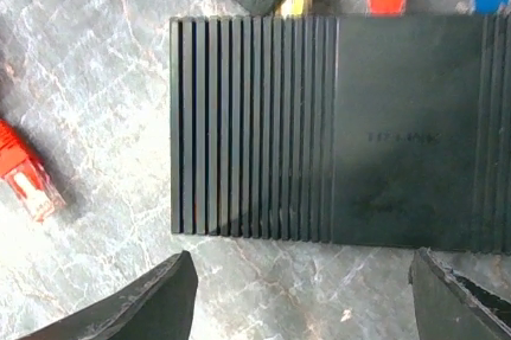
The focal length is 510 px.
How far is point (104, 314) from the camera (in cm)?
9.6
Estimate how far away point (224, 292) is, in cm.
18.5
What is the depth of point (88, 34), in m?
0.194
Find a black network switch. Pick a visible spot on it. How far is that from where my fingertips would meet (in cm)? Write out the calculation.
Where the fingertips would meet: pixel (302, 263), depth ≈ 15.0 cm
Black network switch: pixel (433, 133), depth ≈ 14.0 cm
Forward = object depth - fingertip depth = 14.0 - 15.0 = -1.0 cm
Right of the fingertips ≈ 3.6 cm
Down from the fingertips ≈ -3.7 cm
Distance = sqrt(forward^2 + right^2 + down^2) = sqrt((-1.0)^2 + 3.6^2 + (-3.7)^2) = 5.3 cm
